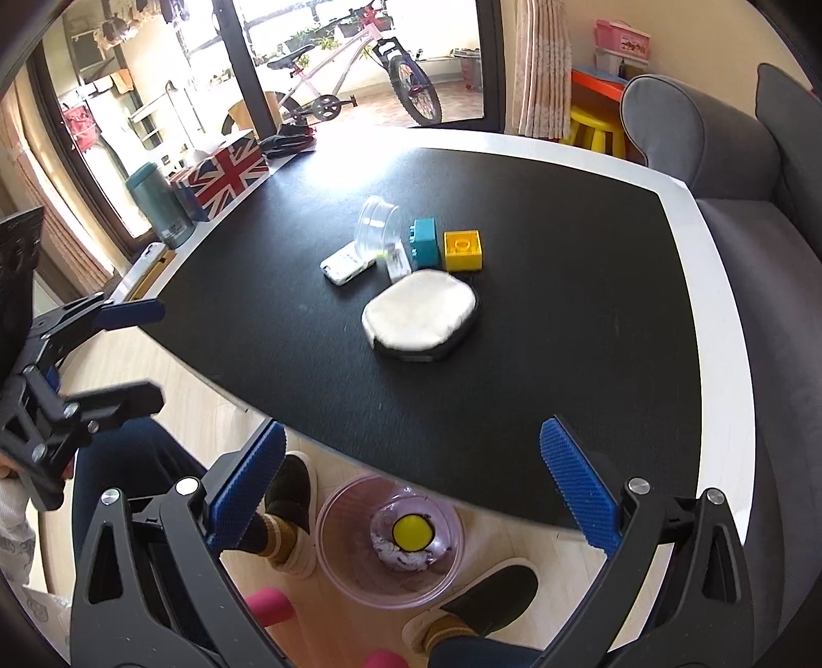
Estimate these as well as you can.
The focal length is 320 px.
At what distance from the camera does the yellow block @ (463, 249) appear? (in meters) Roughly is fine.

The yellow block @ (463, 249) sits about 0.27 meters away.

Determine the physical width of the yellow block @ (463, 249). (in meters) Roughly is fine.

Something like 0.03 meters.

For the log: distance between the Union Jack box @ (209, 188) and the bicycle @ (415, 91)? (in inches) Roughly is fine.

Somewhere around 57 inches.

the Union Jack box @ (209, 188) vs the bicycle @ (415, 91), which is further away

The bicycle lies farther out.

